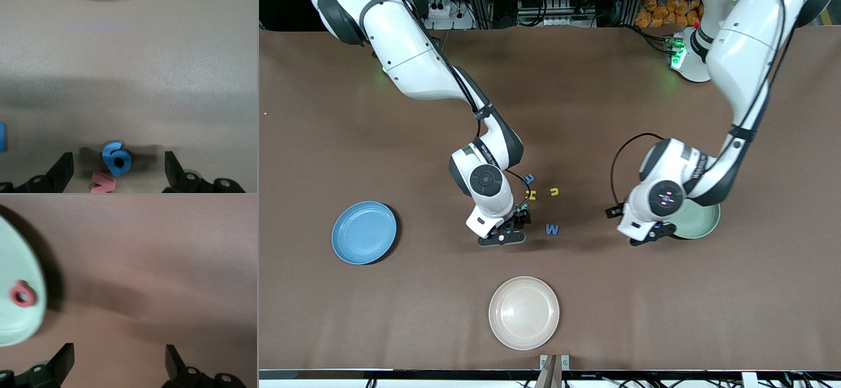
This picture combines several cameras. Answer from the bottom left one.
Fingertips to the salmon-red letter at [21, 294], what's the distance? Tell me briefly. Answer: The straight-line distance between the gripper tips and the salmon-red letter at [21, 294] is 0.158 meters.
